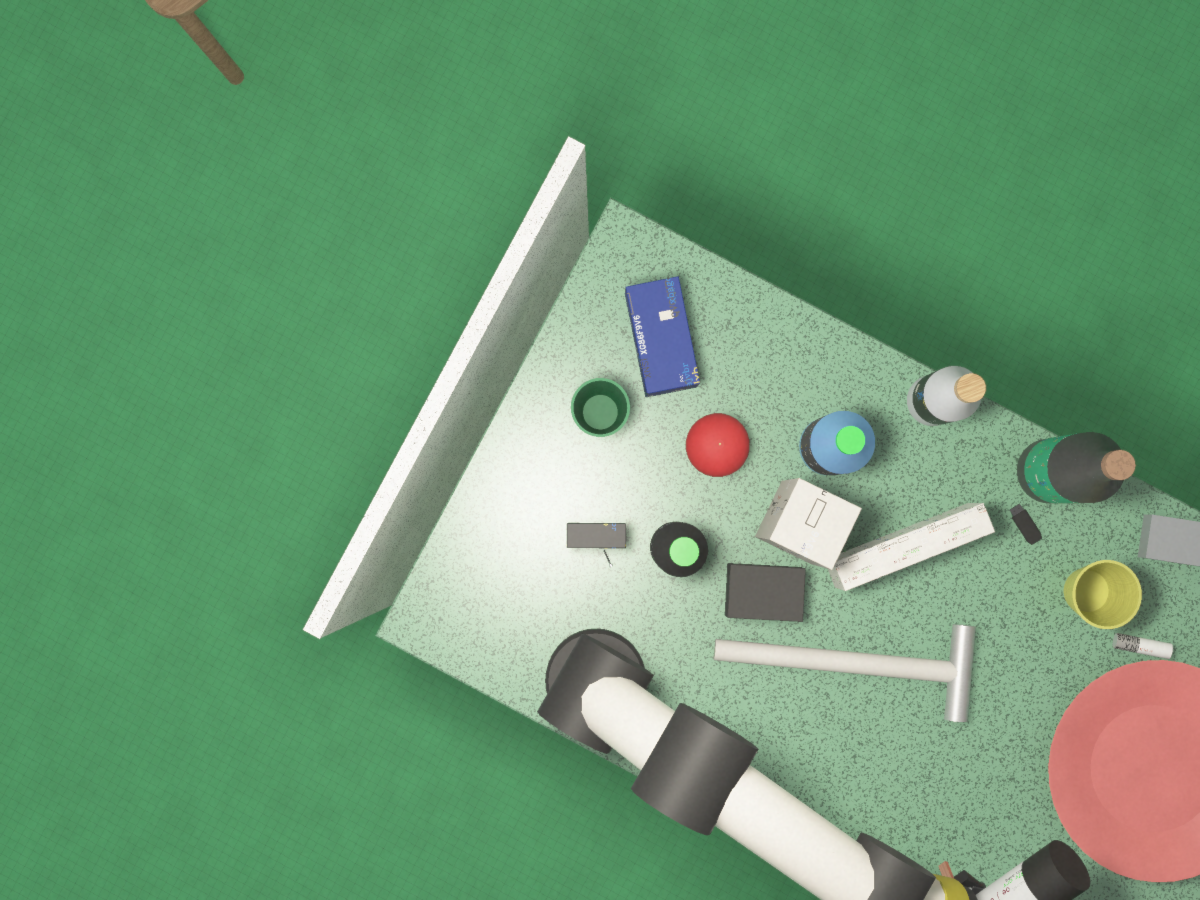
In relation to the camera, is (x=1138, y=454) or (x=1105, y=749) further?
(x=1138, y=454)

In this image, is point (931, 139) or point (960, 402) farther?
point (931, 139)

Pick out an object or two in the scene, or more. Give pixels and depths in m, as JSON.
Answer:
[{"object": "cup", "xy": [600, 407], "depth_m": 2.197}, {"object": "box", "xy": [765, 592], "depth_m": 2.141}]

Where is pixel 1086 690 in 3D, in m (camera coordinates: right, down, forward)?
(0.559, 0.276, 2.166)

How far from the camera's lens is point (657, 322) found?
6.985 ft

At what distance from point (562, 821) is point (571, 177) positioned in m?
1.388

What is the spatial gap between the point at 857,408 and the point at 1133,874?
62.0 cm

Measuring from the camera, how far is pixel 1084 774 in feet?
7.154

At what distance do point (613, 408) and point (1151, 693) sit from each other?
0.705 m

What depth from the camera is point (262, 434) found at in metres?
3.133

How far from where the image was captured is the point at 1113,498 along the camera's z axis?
2197mm

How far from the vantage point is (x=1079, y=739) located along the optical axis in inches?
85.73

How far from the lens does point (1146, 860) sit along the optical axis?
216.8cm

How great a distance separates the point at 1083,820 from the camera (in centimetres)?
217.1

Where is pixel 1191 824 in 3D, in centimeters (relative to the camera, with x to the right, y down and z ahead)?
(68.4, 43.3, 218.0)

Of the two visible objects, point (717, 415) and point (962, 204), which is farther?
point (962, 204)

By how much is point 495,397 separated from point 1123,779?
967mm

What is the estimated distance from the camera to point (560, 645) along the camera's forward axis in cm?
216.0
